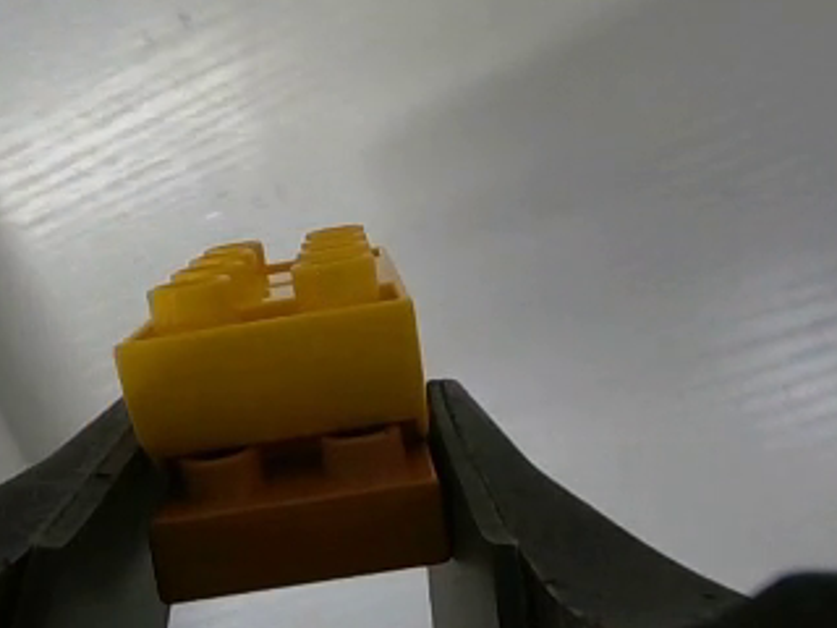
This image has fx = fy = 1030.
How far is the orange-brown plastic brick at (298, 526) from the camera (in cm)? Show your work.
Physical size ≈ 1.5 cm
Opposite edges: (286, 443), (307, 583)
Size in pixels = √((307 - 286)² + (583 - 443)²) = 142 px
Depth = focal length × physical size / size in pixels = 1030 × 1.5 / 142 = 10.9 cm
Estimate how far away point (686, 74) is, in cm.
22.3
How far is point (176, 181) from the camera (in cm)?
24.5
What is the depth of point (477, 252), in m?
0.24
